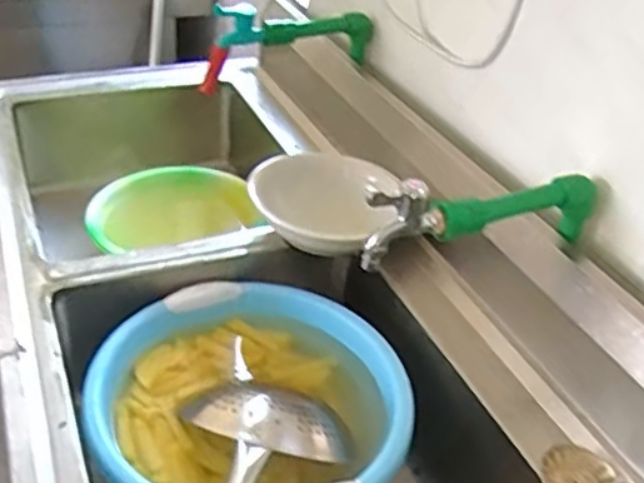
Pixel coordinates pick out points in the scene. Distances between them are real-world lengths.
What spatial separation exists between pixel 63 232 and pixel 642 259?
0.950m

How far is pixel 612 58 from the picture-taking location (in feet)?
2.445

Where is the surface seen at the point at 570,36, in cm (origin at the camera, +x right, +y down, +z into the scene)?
(26.3, -21.6, 78.8)

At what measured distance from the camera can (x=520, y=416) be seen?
0.834m

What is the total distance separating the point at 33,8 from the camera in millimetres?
1701

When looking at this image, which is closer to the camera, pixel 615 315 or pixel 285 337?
pixel 615 315

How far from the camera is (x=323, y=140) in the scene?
1.258 m

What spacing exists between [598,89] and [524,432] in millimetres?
376

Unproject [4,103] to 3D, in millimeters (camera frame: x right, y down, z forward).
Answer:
(-536, -233, 1241)

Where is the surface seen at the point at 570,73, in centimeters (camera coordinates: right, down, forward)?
(26.6, -18.0, 79.9)

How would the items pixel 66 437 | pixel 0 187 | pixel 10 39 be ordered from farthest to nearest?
pixel 10 39 → pixel 0 187 → pixel 66 437

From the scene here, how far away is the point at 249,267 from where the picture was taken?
971 mm

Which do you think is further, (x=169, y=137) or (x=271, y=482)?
(x=169, y=137)

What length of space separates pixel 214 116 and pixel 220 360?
608 millimetres

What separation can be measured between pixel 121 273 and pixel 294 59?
1.935ft

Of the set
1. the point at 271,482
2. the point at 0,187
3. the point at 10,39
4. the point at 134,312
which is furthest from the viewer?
the point at 10,39

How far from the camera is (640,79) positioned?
0.717 metres

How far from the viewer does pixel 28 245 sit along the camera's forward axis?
0.924 m

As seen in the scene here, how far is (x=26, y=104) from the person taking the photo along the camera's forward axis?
1.261m

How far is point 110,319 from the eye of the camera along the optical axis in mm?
883

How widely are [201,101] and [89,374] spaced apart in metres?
0.668

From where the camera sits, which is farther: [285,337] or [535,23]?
[285,337]

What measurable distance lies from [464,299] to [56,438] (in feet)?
1.534
